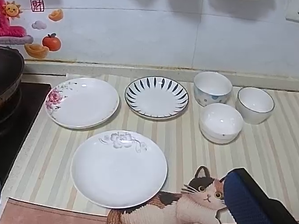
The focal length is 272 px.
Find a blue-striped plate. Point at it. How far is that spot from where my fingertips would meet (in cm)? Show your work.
Where the fingertips would meet: pixel (110, 162), depth ≈ 13.1 cm
Blue-striped plate: pixel (157, 97), depth ≈ 77.8 cm
Ahead = object depth - fingertip depth = 77.8 - 13.1 = 64.7 cm
Right of the fingertips ≈ 13.5 cm
Down from the fingertips ≈ -1.7 cm
Straight-line distance = √(ahead² + right² + down²) = √(64.7² + 13.5² + (-1.7)²) = 66.1 cm
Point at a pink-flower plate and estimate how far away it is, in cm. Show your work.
Location: (82, 102)
Edges: (47, 112), (117, 93)
Apparent size = √((117 - 47)² + (112 - 93)²) = 73 px
Actual size ≈ 20.6 cm
Depth = focal length × actual size / apparent size = 272 × 20.6 / 73 = 76.8 cm
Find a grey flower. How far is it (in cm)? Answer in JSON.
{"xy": [118, 168], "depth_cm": 58.8}
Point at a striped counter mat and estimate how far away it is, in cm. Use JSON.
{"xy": [278, 171], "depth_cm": 54.8}
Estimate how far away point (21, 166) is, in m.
0.592
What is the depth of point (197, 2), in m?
0.677
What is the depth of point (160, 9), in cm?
70.8
